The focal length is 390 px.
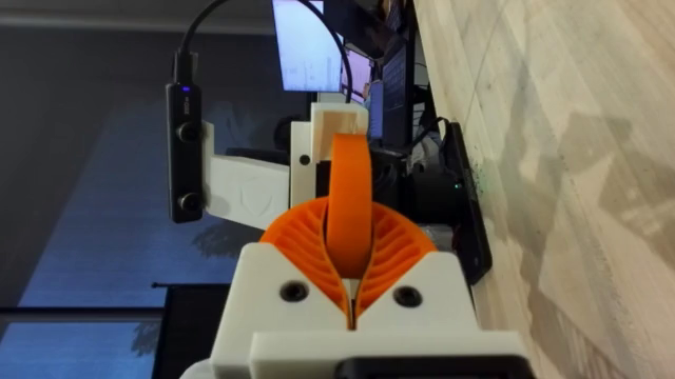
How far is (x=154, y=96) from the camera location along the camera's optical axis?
82.57 inches

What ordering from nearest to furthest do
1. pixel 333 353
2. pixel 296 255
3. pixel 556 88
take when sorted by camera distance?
pixel 333 353
pixel 296 255
pixel 556 88

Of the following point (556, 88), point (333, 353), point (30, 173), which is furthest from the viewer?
point (30, 173)

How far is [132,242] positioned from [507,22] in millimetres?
2181

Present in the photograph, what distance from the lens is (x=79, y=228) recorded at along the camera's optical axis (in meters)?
2.049

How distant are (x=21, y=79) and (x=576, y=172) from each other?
2.614m

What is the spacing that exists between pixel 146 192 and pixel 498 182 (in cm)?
209.0

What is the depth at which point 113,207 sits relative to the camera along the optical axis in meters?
2.067

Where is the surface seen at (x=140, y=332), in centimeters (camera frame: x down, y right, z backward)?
(79.1, -107.2, -205.1)

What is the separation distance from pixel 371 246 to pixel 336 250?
0.012m

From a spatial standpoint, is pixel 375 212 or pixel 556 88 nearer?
pixel 375 212

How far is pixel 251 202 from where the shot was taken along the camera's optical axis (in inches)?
12.90

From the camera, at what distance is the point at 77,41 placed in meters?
2.063

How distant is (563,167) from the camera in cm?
28.4

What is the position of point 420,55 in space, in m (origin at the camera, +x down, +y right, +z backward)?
(-0.285, 0.172, -0.849)

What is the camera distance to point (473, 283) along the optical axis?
43.8 cm

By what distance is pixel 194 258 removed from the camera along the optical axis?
209.9 centimetres

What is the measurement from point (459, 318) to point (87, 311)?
245.5 centimetres

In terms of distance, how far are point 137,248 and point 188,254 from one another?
10.46 inches

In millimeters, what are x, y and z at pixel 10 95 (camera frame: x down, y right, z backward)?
(-469, -1745, -2024)

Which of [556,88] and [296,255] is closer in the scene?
[296,255]

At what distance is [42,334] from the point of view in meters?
2.008
